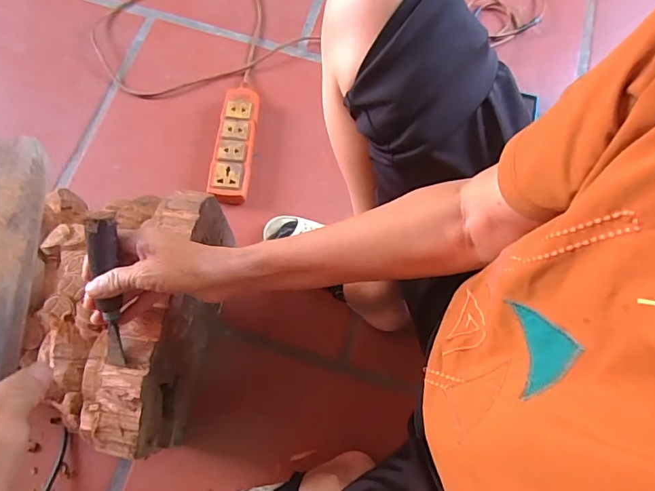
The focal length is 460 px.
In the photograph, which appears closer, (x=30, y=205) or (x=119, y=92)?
(x=30, y=205)

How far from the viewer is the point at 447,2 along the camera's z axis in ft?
1.20

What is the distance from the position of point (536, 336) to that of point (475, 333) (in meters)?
0.07

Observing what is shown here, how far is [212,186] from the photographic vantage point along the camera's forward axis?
2.297 ft

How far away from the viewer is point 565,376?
0.919ft

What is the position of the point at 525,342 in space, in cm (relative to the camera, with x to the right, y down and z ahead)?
(13.5, 6.7, 31.9)

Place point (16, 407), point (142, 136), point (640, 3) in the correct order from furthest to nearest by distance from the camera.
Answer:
point (640, 3), point (142, 136), point (16, 407)

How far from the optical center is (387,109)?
0.38m

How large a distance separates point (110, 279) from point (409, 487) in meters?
0.31

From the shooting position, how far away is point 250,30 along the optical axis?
33.21 inches

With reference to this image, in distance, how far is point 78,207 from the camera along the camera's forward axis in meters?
0.55

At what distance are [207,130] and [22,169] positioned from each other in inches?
19.19

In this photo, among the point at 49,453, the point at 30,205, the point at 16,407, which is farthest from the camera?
the point at 49,453

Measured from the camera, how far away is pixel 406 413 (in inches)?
25.09

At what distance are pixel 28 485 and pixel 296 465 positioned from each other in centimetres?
35.3

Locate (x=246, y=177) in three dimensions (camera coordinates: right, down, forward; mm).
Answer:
(-129, -107, 711)

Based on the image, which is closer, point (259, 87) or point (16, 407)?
point (16, 407)

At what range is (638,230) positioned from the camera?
0.759 ft

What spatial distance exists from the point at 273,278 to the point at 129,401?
0.19 metres

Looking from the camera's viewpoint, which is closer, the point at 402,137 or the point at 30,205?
the point at 30,205

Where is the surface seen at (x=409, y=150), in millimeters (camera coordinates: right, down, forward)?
(69, -81, 391)

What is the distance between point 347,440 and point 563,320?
429 millimetres

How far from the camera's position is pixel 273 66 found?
82.1 centimetres
